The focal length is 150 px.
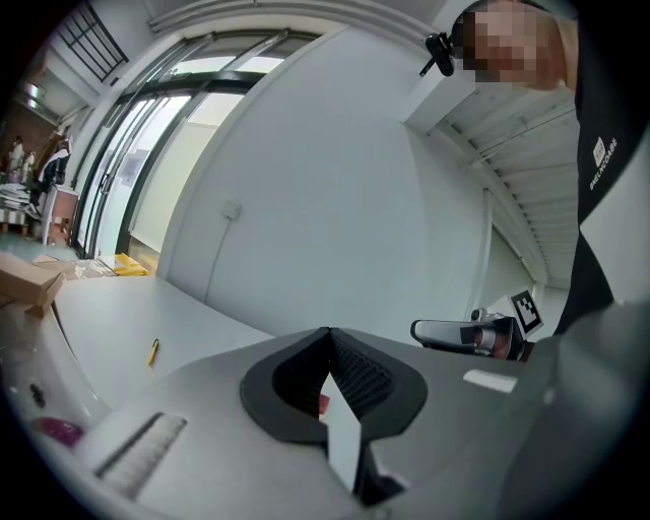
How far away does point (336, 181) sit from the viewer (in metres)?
0.794

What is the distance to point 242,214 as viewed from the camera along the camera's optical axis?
0.714 m

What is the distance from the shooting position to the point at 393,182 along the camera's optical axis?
855 millimetres

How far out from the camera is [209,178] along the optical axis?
2.220 feet

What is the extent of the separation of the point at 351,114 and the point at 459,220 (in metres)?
1.120

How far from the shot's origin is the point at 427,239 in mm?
900

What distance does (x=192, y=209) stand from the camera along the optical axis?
2.179 ft

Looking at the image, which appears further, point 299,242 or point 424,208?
point 424,208

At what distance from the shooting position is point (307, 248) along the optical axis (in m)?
0.769

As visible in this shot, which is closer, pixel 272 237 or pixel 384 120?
pixel 272 237

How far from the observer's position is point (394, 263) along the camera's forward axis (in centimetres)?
85.4

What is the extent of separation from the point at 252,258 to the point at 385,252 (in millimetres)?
718

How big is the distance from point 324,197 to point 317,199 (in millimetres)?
40

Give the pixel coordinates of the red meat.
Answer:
(321, 406)

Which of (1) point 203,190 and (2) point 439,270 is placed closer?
(1) point 203,190

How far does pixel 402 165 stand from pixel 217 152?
114.5 centimetres

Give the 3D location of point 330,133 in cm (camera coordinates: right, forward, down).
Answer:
(2.9, 78.7, -73.6)

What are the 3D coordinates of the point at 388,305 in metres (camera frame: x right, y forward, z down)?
(0.371, 0.848, 0.299)
